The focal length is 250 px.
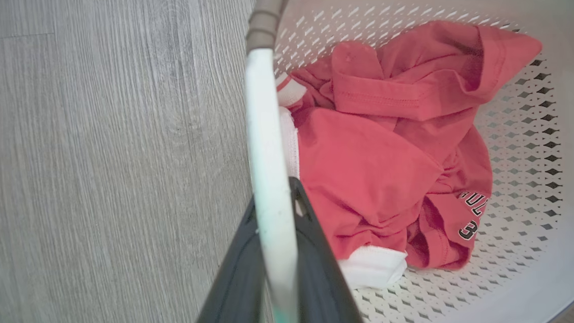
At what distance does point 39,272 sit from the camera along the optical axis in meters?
0.202

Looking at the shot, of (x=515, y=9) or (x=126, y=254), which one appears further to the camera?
(x=126, y=254)

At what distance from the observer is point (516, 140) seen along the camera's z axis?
239mm

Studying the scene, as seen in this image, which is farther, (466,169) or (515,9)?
(466,169)

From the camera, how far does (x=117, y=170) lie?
221mm

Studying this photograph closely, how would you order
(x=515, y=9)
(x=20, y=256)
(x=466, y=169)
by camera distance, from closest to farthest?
(x=515, y=9)
(x=20, y=256)
(x=466, y=169)

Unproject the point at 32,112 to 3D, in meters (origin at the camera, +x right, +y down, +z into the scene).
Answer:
(-0.222, -0.043, 0.205)

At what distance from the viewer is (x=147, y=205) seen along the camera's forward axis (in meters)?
0.226

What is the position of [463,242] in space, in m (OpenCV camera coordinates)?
(0.157, 0.072, 0.219)

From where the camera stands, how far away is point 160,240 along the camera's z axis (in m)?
0.228

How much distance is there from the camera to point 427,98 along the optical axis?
195 mm

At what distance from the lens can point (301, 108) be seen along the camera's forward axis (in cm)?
20.2

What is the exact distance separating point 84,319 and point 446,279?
314 mm

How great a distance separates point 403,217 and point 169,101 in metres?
0.241

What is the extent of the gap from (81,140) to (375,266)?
27.7cm

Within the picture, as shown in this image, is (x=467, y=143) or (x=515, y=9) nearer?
(x=515, y=9)

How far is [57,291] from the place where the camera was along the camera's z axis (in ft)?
0.672

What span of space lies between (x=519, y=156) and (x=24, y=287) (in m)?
0.469

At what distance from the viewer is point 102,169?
0.217 m

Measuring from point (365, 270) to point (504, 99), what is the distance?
0.710ft

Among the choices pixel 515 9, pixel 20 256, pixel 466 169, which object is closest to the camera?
pixel 515 9

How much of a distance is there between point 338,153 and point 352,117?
0.032 meters

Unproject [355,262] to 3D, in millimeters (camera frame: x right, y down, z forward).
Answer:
(57, 83, 208)
